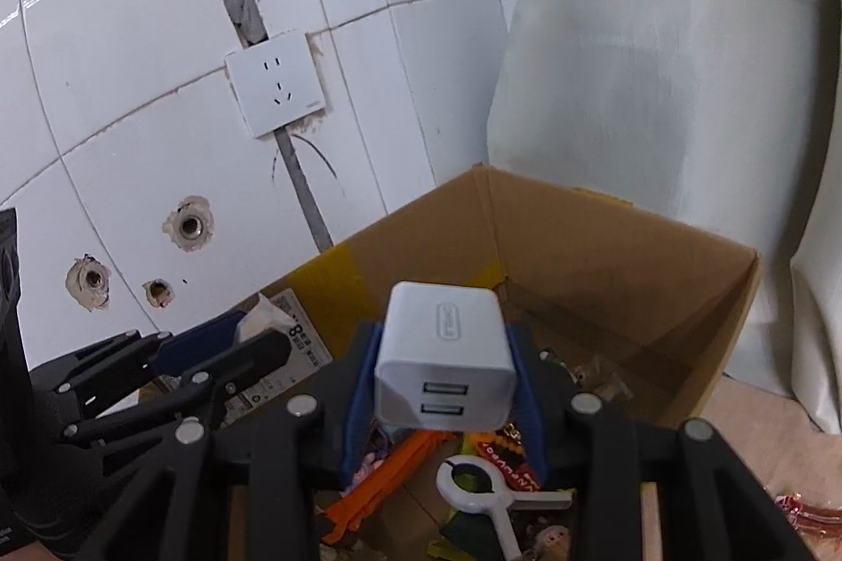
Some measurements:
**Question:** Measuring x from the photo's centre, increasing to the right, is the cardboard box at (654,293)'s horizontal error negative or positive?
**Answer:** Positive

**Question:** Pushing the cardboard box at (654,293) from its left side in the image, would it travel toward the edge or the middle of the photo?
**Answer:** The edge

